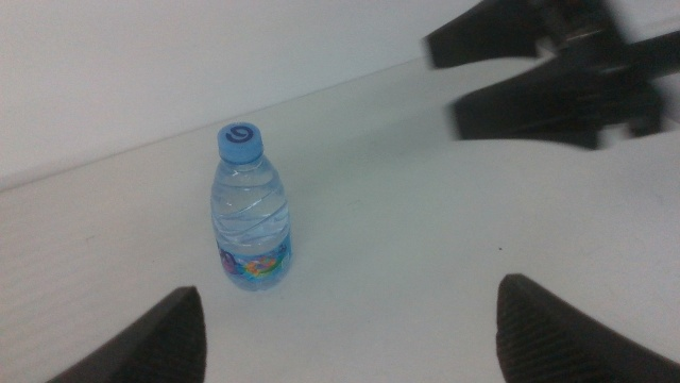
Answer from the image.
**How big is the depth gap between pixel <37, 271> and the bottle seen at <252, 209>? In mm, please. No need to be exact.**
About 105 mm.

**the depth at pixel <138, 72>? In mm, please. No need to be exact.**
That's 545 mm.

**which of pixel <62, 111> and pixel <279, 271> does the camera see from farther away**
Pixel <62, 111> lies farther out.

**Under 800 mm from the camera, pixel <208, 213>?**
yes

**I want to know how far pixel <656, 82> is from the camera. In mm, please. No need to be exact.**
Looks like 211 mm.

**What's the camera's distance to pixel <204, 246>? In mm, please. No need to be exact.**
It's about 514 mm away.

